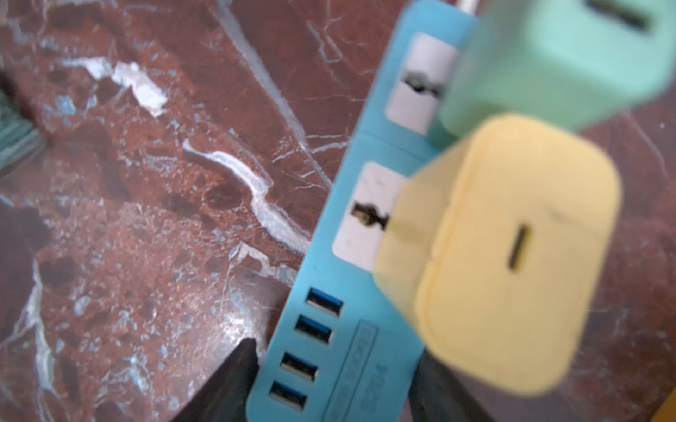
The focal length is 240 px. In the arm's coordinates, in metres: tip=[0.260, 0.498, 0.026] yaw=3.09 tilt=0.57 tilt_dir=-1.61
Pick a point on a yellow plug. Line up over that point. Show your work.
Yellow plug: pixel (489, 261)
Going straight down, the gripper lands at: (331, 348)
Error right in the image ~ 0.027 m
Error up in the image ~ 0.037 m
Image right, in the arm's axes = (cos(yaw), sin(yaw)) = (cos(3.09), sin(3.09)) = (-0.999, 0.052)
Image up, in the arm's axes = (-sin(yaw), cos(yaw)) = (-0.052, -0.999)
Move = error right * image right + error up * image up = 0.027 * (-0.999, 0.052) + 0.037 * (-0.052, -0.999) = (-0.029, -0.036) m
New position = tip + move = (0.260, 0.498) + (-0.029, -0.036) = (0.231, 0.462) m
Length of the move = sqrt((-0.029)**2 + (-0.036)**2) = 0.046 m
Lined up to begin with (within 0.02 m)? 0.046 >= 0.02, so no
